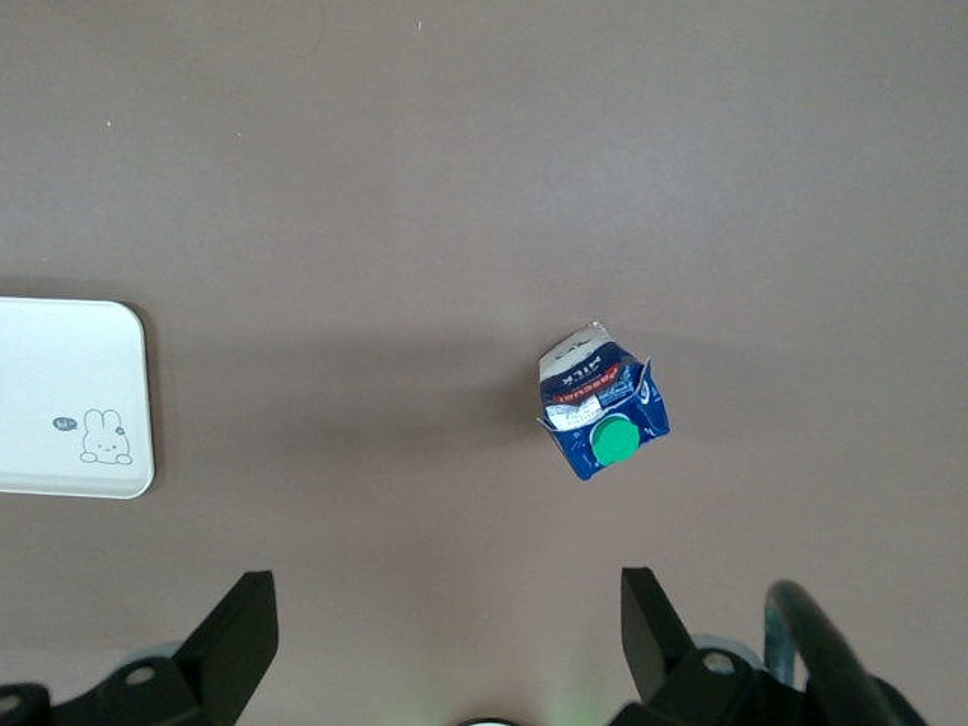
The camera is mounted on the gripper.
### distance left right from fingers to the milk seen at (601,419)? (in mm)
right by 92 millimetres

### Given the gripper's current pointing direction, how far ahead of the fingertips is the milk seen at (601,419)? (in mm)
approx. 243 millimetres

